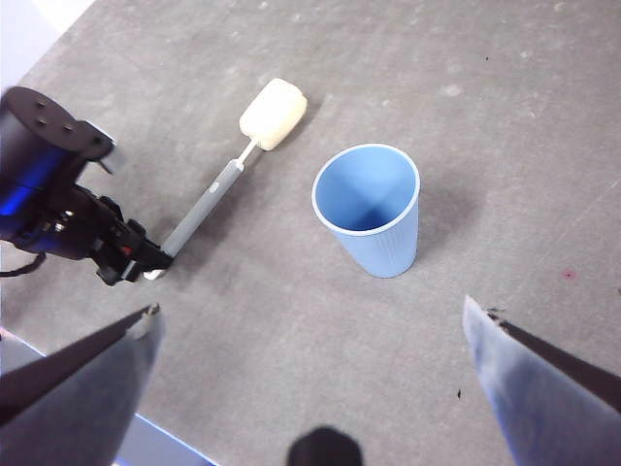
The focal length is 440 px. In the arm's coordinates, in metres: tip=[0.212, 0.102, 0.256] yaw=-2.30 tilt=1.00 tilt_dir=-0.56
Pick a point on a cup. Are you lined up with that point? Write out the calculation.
Cup: pixel (367, 186)
Spot straight below the gripper: (397, 448)
Error right in the image ~ 0.000 m
Error up in the image ~ 0.198 m
Image right, in the arm's axes = (cos(yaw), sin(yaw)) = (cos(-2.30), sin(-2.30)) = (-0.666, -0.746)
Image up, in the arm's axes = (-sin(yaw), cos(yaw)) = (0.746, -0.666)
Move = error right * image right + error up * image up = 0.000 * (-0.666, -0.746) + 0.198 * (0.746, -0.666) = (0.148, -0.132) m
Target = tip + move = (0.212, 0.102) + (0.148, -0.132) = (0.360, -0.030) m
Length of the move = sqrt(0.148**2 + (-0.132)**2) = 0.198 m
Lined up (within 0.02 m)? 0.198 >= 0.02, so no
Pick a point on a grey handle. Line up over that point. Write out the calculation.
Grey handle: pixel (234, 169)
Spot straight below the gripper: (397, 448)
Error right in the image ~ -0.155 m
Error up in the image ~ 0.289 m
Image right, in the arm's axes = (cos(yaw), sin(yaw)) = (cos(-2.30), sin(-2.30)) = (-0.666, -0.746)
Image up, in the arm's axes = (-sin(yaw), cos(yaw)) = (0.746, -0.666)
Move = error right * image right + error up * image up = -0.155 * (-0.666, -0.746) + 0.289 * (0.746, -0.666) = (0.319, -0.077) m
Target = tip + move = (0.212, 0.102) + (0.319, -0.077) = (0.531, 0.025) m
Length of the move = sqrt(0.319**2 + (-0.077)**2) = 0.328 m
Lined up before the move (within 0.02 m)? 0.328 >= 0.02, so no
